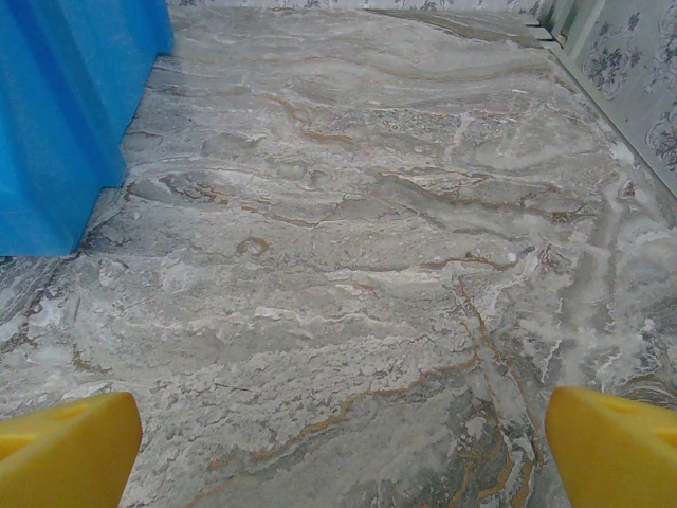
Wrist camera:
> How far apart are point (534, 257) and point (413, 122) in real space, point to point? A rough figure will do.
~0.12 m
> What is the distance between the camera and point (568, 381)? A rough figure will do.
~0.16 m
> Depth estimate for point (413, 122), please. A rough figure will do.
~0.26 m
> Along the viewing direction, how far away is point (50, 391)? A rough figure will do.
~0.15 m
